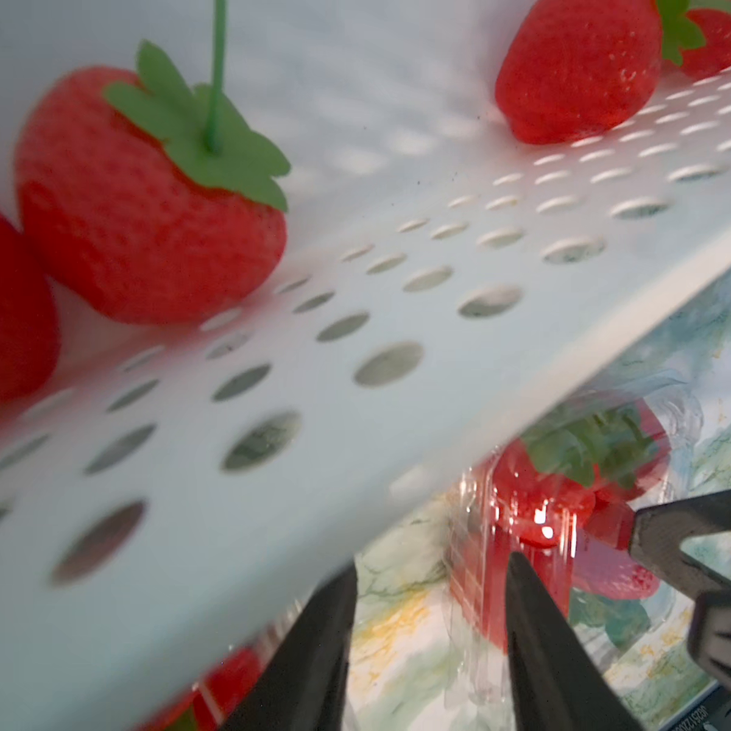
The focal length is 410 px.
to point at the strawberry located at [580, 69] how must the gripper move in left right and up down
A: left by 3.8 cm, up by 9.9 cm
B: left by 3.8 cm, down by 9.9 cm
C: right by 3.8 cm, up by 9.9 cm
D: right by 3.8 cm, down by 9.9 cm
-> C
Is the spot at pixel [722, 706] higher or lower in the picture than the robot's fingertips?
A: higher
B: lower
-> B
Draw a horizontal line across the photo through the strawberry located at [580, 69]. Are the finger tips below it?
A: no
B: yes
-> B
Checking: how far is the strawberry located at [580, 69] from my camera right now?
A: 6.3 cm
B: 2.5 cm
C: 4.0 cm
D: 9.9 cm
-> D
